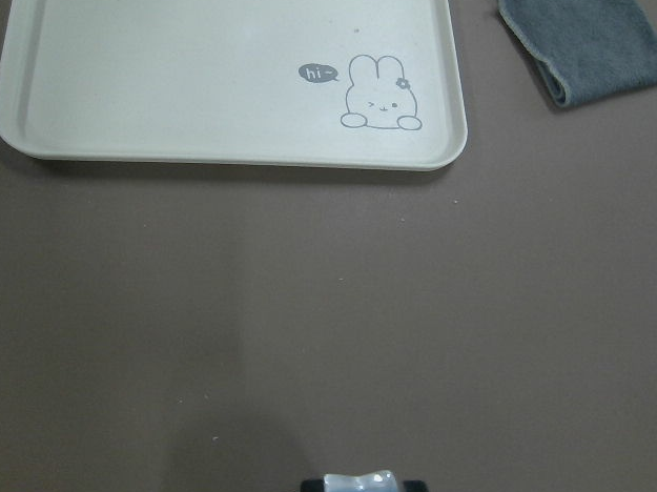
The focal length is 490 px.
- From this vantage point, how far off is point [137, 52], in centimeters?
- That's 33.4 centimeters.
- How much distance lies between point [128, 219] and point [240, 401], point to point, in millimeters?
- They're about 129 millimeters apart.
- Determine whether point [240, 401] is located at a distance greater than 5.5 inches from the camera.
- yep
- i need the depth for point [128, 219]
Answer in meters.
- Roughly 0.299 meters.
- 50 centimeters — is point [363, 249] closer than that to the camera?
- yep
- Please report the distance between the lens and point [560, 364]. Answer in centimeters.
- Around 31.7 centimeters.
